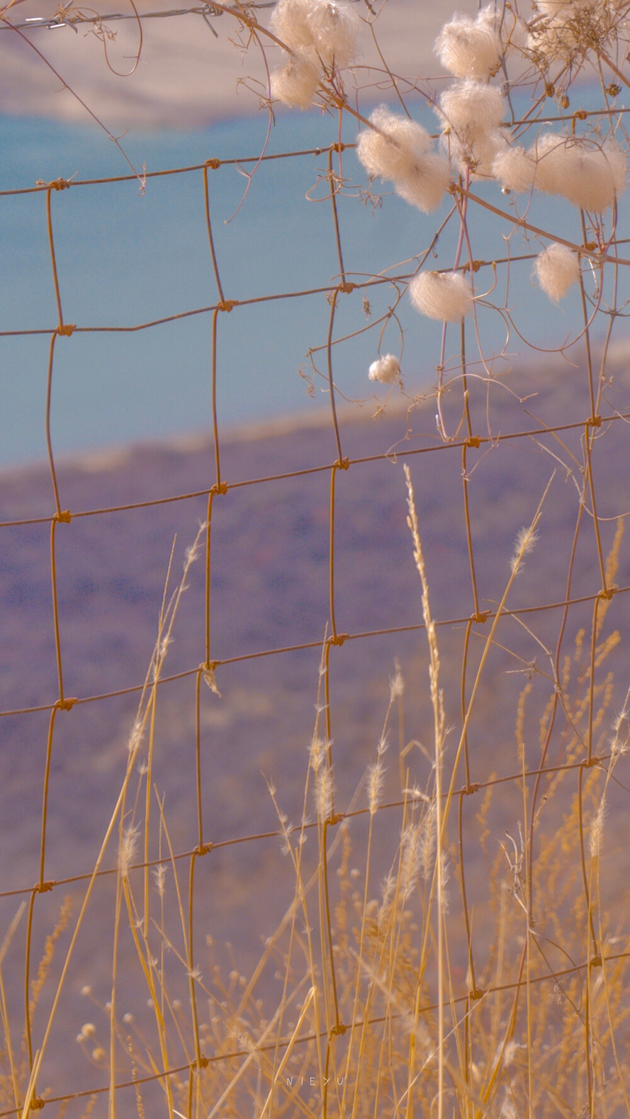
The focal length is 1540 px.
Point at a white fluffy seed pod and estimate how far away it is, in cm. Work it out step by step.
Position in the image: (404, 159)
Opposite edges: (370, 116), (440, 201)
Size in pixels = sqrt((440 - 370)^2 + (201 - 116)^2) = 110 px
True size: about 7.5 cm
Distance from the camera = focal length * true size / size in pixels = 1540 * 7.5 / 110 = 105.0 cm
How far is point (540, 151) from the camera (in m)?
1.072
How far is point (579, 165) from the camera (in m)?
1.072
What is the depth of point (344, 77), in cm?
106.6
